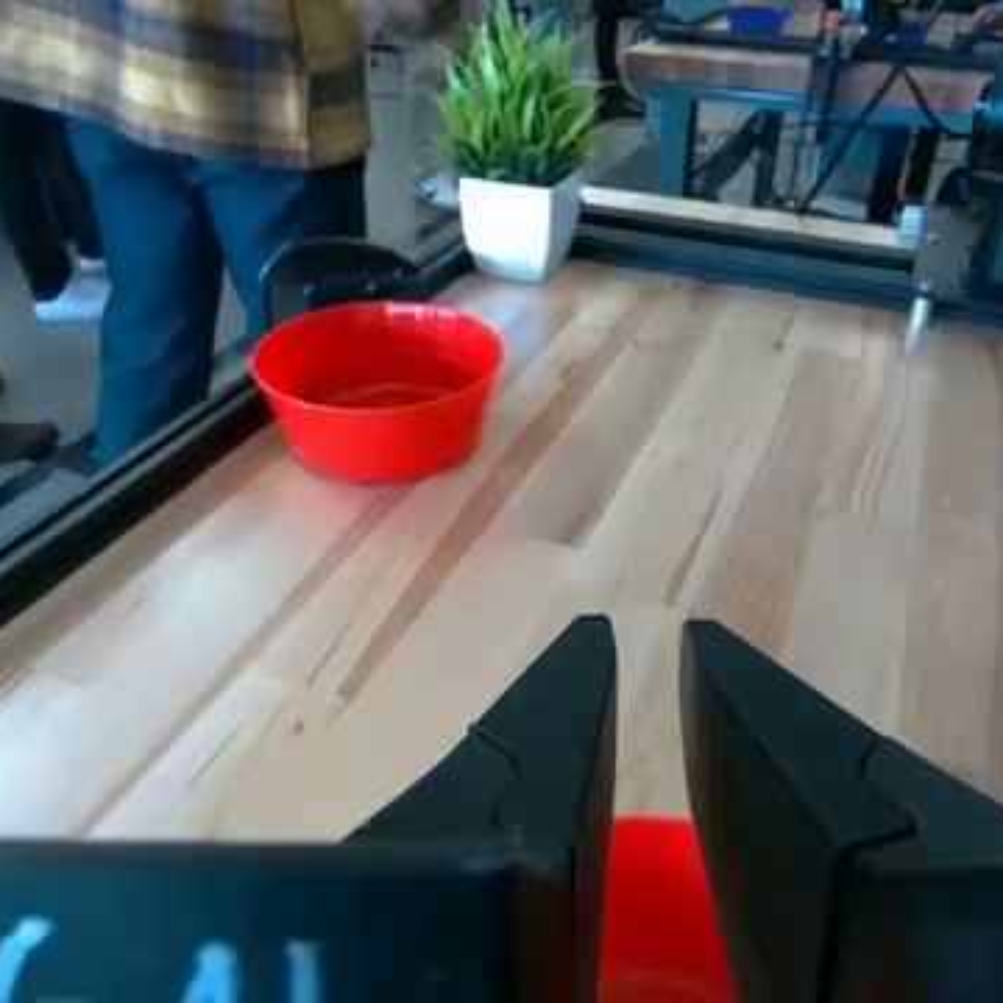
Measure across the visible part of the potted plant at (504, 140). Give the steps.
Real size ≈ 9.5 cm
Edge pixels: (446, 127), (585, 158)
Size in pixels = √((585 - 446)² + (158 - 127)²) = 142 px
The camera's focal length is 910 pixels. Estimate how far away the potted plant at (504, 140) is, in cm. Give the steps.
Distance = focal length · real size / size in pixels = 910 · 9.5 / 142 = 60.9 cm
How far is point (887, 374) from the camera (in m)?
0.549
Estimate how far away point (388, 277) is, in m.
0.581
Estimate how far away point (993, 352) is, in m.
0.581
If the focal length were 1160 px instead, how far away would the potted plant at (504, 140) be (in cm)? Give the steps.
Distance = focal length · real size / size in pixels = 1160 · 9.5 / 142 = 77.6 cm
